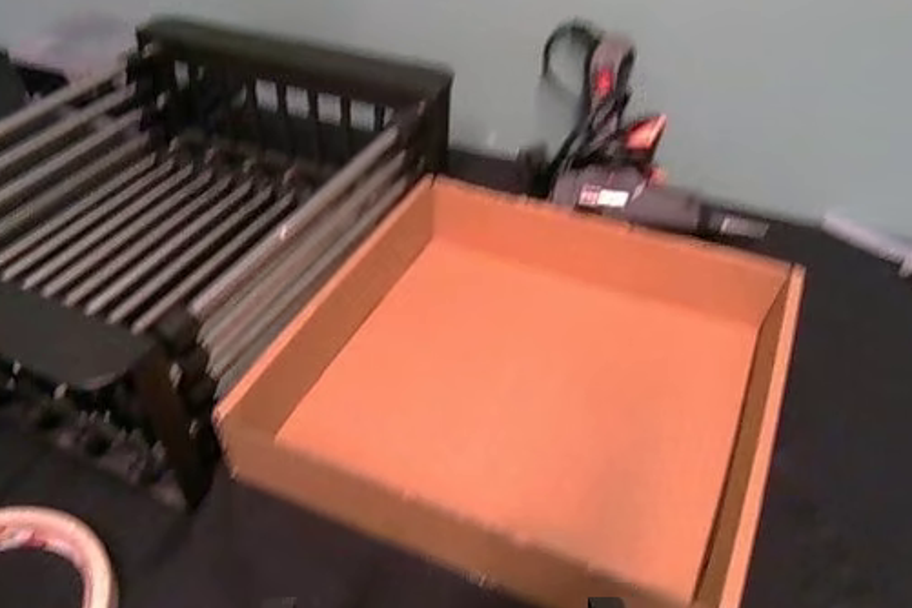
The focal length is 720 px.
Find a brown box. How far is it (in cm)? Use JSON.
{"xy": [528, 392], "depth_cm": 34.2}
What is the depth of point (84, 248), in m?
0.412
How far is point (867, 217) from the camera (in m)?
0.418
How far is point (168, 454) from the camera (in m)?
0.269
